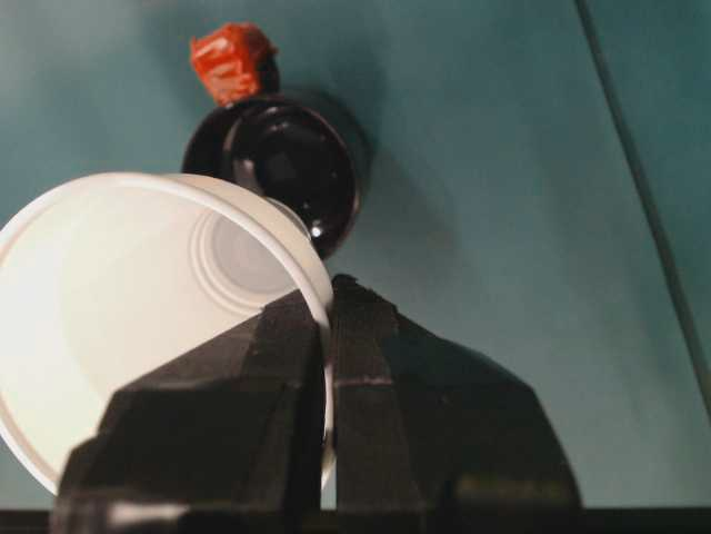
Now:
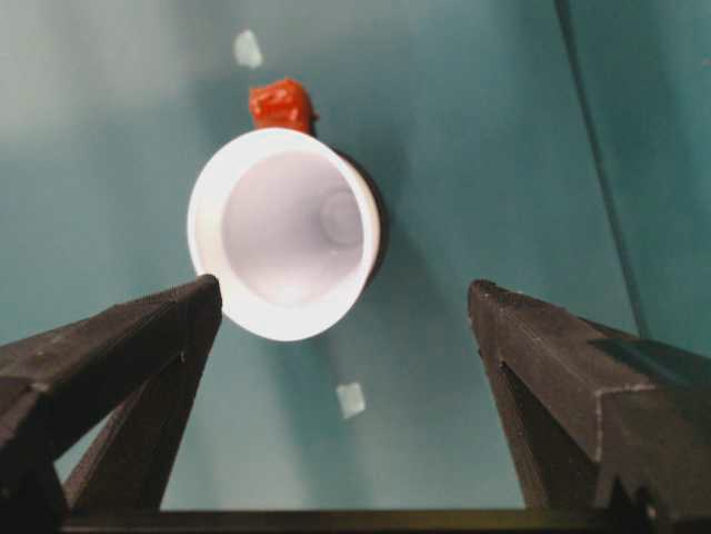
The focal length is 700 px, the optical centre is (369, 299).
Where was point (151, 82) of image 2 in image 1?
[102, 27]
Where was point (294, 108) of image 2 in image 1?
[238, 59]
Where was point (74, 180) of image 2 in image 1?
[48, 142]
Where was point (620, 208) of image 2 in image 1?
[627, 105]
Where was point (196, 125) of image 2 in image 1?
[157, 68]
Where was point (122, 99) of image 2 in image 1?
[77, 49]
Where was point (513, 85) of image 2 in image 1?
out of view
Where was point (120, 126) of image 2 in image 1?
[81, 79]
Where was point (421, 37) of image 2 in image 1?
out of view
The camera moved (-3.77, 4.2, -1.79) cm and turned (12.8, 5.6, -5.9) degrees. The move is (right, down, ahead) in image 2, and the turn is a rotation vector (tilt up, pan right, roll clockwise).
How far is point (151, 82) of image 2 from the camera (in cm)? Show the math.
In image 1: (102, 27)
Lens distortion: small
Corrected for the turn = (102, 27) rotated by (-12.8, -5.6, 5.9) degrees = (62, 160)
Parallax in x = 62 - 151 = -89 px
Pixels from centre = 62 - 369 = -307 px
Depth = (focal length * move right - pixels from centre * move ahead) / parallax = (700 * (-3.77) - (-307) * (-1.79)) / (-89) = (-2639 - 549.53) / (-89) = -3188.53 / (-89) = 35.8 cm
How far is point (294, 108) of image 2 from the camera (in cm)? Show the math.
In image 1: (238, 59)
Lens distortion: small
Corrected for the turn = (238, 59) rotated by (-12.8, -5.6, 5.9) degrees = (191, 206)
Parallax in x = 191 - 294 = -103 px
Pixels from centre = 191 - 369 = -178 px
Depth = (focal length * move right - pixels from centre * move ahead) / parallax = (700 * (-3.77) - (-178) * (-1.79)) / (-103) = (-2639 - 318.62) / (-103) = -2957.62 / (-103) = 28.7 cm
